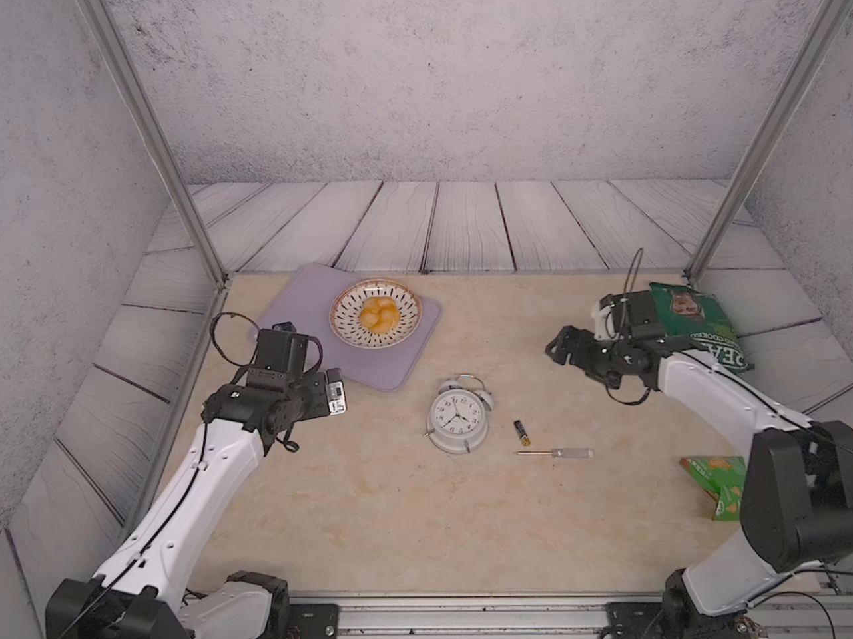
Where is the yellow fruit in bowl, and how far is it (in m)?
(381, 315), 1.106 m
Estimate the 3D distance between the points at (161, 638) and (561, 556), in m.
0.623
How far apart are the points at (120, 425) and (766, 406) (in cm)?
94.1
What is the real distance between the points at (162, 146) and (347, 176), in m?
0.360
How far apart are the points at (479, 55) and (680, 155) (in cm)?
46.9
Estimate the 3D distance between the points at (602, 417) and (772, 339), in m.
0.380
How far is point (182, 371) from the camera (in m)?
1.104
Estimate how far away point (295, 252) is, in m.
1.228
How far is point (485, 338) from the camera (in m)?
1.106
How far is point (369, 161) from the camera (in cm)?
104.6
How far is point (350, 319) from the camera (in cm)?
112.6
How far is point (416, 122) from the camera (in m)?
0.984
